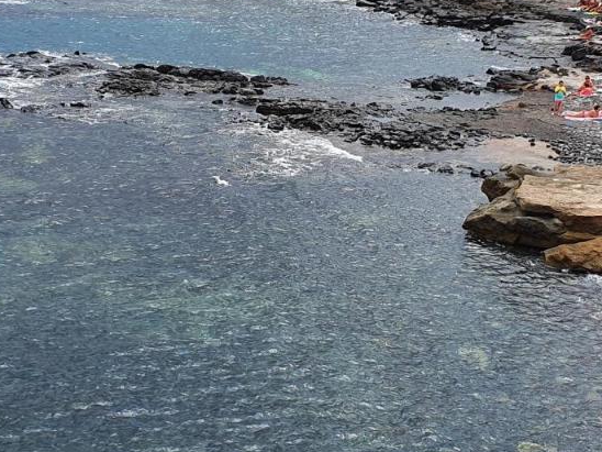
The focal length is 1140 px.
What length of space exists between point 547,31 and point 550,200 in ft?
94.5

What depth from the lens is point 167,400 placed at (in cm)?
1806

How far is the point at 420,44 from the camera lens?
1913 inches

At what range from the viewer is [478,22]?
53.4m

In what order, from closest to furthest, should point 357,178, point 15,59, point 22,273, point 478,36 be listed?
point 22,273 < point 357,178 < point 15,59 < point 478,36

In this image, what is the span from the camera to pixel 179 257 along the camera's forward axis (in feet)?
77.6

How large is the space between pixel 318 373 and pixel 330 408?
1.19 metres

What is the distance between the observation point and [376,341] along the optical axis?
66.8 ft

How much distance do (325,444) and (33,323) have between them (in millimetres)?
6331

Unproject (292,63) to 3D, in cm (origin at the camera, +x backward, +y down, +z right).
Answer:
(-4397, -632, -32)

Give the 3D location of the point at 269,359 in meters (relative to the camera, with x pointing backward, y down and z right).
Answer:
(-19.50, 2.24, -0.52)

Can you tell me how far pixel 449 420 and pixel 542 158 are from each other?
14772mm

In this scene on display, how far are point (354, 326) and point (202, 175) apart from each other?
943 centimetres

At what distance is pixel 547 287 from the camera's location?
23.2m

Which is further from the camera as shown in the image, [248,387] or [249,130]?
[249,130]

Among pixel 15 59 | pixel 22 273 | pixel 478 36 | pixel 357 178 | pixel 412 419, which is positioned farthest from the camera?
pixel 478 36

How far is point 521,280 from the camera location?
76.9 ft

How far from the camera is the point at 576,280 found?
2363 cm

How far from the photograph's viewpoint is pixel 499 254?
81.3 ft

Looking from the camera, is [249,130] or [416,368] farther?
[249,130]

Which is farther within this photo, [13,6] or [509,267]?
[13,6]

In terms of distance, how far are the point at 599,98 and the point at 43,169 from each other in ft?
63.1

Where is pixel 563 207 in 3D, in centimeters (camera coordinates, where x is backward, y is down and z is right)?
(-2514, -41, 583)
